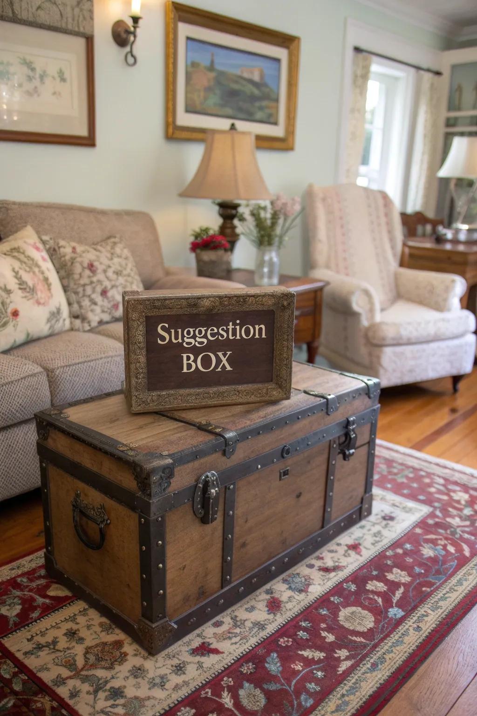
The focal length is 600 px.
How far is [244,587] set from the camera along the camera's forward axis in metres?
1.57

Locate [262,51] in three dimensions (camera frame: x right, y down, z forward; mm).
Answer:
(129, -1648, 3242)

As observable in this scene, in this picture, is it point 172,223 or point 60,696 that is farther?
point 172,223

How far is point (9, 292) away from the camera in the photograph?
1.97 metres

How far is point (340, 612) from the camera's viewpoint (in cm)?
155

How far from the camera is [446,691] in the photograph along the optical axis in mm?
1311

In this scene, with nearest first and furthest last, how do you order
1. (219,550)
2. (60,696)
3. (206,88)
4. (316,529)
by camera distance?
(60,696)
(219,550)
(316,529)
(206,88)

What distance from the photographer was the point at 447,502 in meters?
2.16

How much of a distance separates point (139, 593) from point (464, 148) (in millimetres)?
3658

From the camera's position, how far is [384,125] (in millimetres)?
4527

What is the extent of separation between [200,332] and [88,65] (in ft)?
5.46

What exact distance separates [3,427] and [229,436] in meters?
0.78

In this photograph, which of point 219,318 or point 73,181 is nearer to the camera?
point 219,318

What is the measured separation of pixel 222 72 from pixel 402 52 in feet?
5.91

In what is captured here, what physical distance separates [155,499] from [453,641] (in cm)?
82

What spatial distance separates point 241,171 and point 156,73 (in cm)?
64

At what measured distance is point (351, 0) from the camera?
371 centimetres

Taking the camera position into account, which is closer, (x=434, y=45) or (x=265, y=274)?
(x=265, y=274)

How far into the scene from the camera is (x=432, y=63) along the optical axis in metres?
4.55

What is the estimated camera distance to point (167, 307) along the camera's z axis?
1.46 meters

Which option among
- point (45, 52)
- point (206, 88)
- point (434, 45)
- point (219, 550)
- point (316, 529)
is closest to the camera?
point (219, 550)

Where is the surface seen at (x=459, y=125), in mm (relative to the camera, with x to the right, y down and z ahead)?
(1743, -1828, 4742)

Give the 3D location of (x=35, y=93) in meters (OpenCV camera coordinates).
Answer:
(-0.82, -1.07, 2.44)
